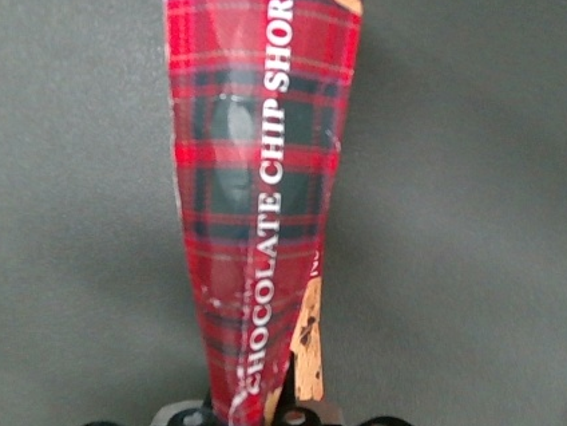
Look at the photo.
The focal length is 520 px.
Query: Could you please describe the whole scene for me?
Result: A red tartan package with white lettering that reads "CHOCOLATE CHIP SHOR" before being cut off stands out against a plain dark grey background. The package narrows towards the bottom of the picture, and a tan section with dark spots shows along its right side. Dark and grey parts, probably belonging to the gripper, are visible along the bottom edge.
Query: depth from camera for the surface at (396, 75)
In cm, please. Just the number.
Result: 19.0
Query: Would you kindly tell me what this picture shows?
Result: It shows a red plaid package labelled as a chocolate chip product, seen in front of a plain grey surface with parts of what looks like a gripper at the bottom.
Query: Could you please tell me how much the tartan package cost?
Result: Sorry, I can't tell from the photo.
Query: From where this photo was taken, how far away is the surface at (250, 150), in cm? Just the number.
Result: 8.5
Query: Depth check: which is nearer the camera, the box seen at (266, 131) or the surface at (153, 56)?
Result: box seen at (266, 131)
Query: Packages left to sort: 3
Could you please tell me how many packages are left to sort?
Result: There are 3 packages left to sort.
